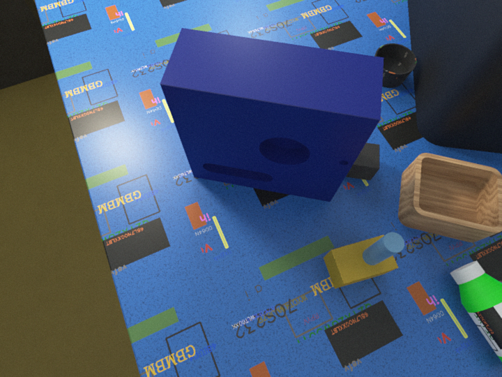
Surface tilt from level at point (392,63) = 0 degrees
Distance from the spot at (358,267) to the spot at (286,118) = 17.7 centimeters
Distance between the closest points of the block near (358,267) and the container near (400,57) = 24.1 centimeters
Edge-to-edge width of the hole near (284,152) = 5.1 centimeters
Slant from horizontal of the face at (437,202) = 0 degrees
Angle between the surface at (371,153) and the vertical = 90 degrees
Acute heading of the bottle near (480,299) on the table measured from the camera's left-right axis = 65 degrees
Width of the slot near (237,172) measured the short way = 2.3 centimeters
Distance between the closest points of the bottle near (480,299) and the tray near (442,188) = 3.1 centimeters
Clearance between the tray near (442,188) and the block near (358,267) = 4.9 centimeters
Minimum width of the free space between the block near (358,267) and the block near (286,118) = 6.4 centimeters
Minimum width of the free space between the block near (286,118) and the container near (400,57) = 14.4 centimeters
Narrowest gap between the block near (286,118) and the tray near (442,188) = 8.5 centimeters
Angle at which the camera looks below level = 66 degrees
